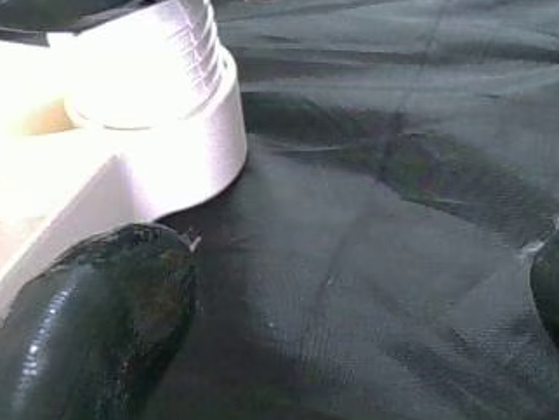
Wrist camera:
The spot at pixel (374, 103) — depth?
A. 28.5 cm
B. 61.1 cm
A
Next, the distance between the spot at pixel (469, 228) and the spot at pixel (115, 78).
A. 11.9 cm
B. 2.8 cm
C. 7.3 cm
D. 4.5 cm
A
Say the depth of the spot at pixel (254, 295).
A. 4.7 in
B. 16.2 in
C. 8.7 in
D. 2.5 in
C
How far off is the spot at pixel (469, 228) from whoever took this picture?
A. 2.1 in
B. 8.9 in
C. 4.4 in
B
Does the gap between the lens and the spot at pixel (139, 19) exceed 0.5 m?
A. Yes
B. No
B
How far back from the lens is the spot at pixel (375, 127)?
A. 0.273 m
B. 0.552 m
A
